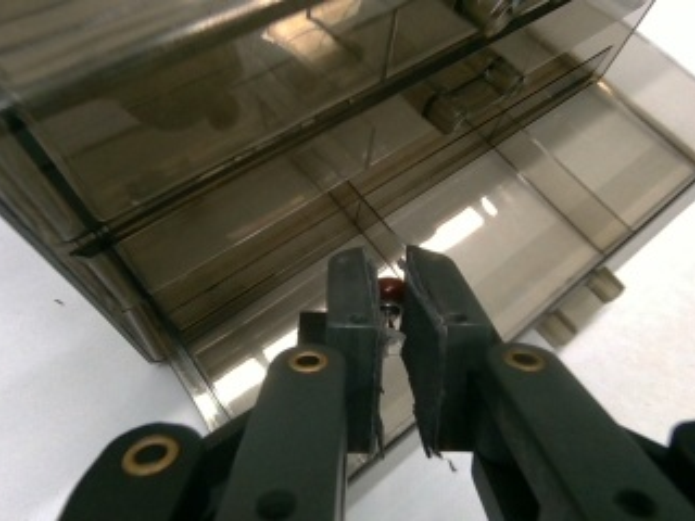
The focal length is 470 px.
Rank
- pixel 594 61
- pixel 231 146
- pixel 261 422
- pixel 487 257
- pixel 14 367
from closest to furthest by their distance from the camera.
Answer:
pixel 261 422 < pixel 231 146 < pixel 14 367 < pixel 487 257 < pixel 594 61

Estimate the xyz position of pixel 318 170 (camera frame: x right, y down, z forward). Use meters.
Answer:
(-0.008, -0.024, 0.124)

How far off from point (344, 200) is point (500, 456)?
98 millimetres

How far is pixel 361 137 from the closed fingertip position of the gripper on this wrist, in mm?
43

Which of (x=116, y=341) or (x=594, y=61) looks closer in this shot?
(x=116, y=341)

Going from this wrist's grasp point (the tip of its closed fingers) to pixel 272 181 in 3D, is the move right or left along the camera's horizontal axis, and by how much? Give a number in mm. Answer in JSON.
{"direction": "left", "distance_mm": 25}

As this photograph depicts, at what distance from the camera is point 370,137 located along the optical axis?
0.130 metres

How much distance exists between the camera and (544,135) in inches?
8.12

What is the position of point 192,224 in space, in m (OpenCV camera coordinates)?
(-0.035, -0.008, 0.106)

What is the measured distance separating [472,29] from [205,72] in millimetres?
77

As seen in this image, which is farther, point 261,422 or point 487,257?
point 487,257

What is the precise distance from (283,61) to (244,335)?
9.1cm

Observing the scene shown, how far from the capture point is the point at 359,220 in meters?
0.168

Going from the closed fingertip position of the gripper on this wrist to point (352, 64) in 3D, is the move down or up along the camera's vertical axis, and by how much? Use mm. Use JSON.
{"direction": "up", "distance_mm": 50}

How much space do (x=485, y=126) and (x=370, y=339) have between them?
135mm

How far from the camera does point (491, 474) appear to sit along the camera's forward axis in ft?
0.232

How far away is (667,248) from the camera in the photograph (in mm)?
187

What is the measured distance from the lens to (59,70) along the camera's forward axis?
0.207 ft

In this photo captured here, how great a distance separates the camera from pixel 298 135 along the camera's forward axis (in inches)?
4.22

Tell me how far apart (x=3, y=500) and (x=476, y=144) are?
0.197 metres

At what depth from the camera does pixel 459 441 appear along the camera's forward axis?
0.078 metres

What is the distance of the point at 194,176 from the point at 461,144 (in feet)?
0.388

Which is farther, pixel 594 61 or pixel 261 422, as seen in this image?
pixel 594 61

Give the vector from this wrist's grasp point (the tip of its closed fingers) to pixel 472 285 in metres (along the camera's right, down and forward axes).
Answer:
(0.037, 0.001, 0.056)

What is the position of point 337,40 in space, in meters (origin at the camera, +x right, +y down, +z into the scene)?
(-0.002, -0.044, 0.093)

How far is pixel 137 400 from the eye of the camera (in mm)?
142

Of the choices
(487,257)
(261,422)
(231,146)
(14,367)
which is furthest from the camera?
(487,257)
